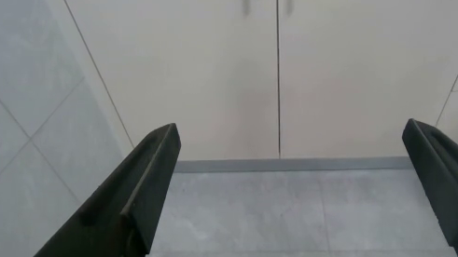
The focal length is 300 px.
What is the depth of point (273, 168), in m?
1.01
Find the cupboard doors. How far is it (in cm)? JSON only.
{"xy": [197, 67], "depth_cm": 67.8}
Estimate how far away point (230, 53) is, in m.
0.65
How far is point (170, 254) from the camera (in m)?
0.83
